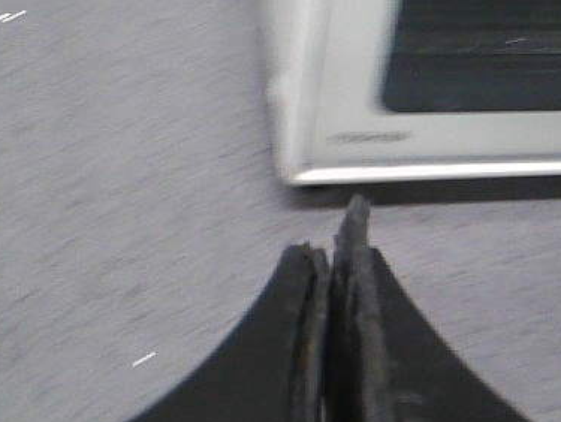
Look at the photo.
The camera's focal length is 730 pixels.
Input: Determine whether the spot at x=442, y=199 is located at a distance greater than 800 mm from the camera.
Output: no
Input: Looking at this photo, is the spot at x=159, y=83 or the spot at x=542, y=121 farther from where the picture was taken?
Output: the spot at x=159, y=83
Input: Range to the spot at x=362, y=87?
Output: 354 mm
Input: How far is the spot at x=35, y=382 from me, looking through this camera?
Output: 337 mm
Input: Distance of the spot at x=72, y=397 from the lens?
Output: 333 mm
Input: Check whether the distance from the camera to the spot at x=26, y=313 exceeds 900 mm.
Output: no
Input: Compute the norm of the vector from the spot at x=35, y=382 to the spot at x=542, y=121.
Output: 275 mm
